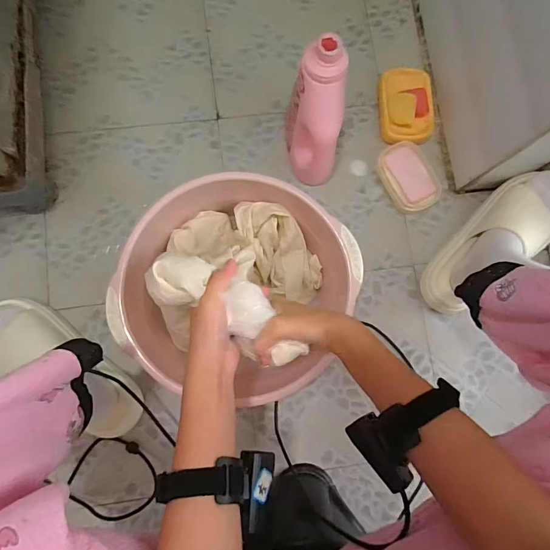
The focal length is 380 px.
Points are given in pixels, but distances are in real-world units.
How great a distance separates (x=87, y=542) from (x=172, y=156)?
56.0 centimetres

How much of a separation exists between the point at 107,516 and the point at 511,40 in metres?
0.860

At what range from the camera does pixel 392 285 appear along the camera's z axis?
0.637m

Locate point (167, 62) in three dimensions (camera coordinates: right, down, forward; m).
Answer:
(-0.196, -0.388, 0.686)

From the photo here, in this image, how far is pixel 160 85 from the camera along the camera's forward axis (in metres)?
0.679

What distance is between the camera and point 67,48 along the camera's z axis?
2.223 feet

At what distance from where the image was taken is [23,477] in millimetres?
297

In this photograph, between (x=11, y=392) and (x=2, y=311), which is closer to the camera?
(x=11, y=392)

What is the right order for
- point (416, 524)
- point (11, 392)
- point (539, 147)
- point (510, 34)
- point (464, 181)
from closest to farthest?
point (11, 392)
point (416, 524)
point (510, 34)
point (539, 147)
point (464, 181)

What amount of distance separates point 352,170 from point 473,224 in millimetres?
218

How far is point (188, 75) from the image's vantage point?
685mm

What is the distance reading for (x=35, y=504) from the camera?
9.56 inches

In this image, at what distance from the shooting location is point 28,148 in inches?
22.41

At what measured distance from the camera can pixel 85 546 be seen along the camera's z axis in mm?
262

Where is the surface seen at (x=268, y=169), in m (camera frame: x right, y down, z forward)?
(-0.011, -0.188, 0.672)

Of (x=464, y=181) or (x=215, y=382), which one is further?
(x=464, y=181)

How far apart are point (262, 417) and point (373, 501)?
214 mm

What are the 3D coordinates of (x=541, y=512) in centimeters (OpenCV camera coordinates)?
(17.6, 15.6, 24.8)

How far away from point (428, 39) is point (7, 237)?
31.95 inches

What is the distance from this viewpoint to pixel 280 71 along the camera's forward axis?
2.207ft

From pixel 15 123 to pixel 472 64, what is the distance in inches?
26.95

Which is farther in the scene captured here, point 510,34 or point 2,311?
point 2,311

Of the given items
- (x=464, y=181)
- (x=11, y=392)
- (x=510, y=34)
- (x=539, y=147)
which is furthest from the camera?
(x=464, y=181)
